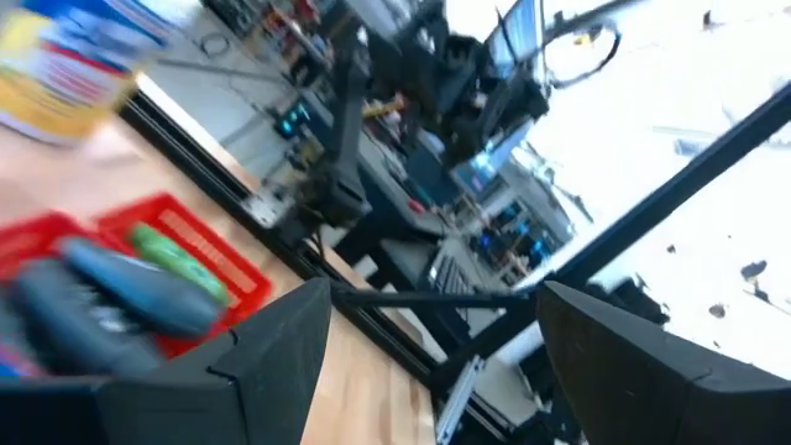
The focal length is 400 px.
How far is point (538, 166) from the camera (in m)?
3.803
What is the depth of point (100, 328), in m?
0.268
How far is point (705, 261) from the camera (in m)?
2.880
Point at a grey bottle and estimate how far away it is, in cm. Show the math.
Location: (146, 288)
Edge pixels: (125, 310), (149, 263)
Apparent span = √((149 - 125)² + (310 - 263)²) = 53 px
Actual span ≈ 4.1 cm
Distance = focal length × actual span / apparent span = 400 × 4.1 / 53 = 30.9 cm
